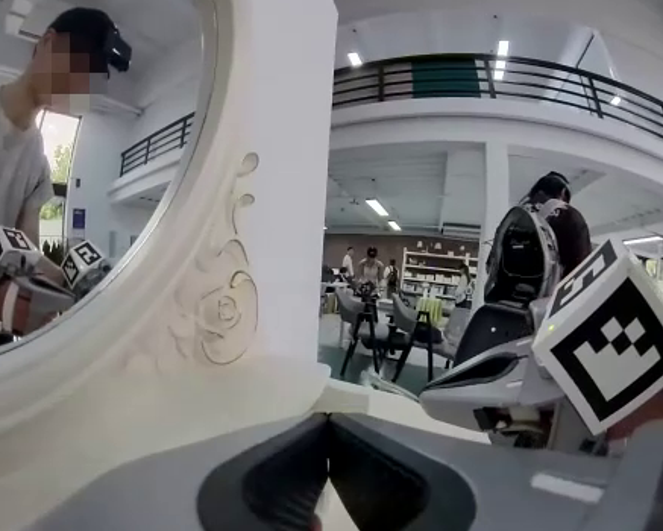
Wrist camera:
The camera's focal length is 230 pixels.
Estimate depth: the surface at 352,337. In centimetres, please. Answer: 192.1
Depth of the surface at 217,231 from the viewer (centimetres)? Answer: 27.2
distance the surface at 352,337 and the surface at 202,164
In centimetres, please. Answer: 186.9
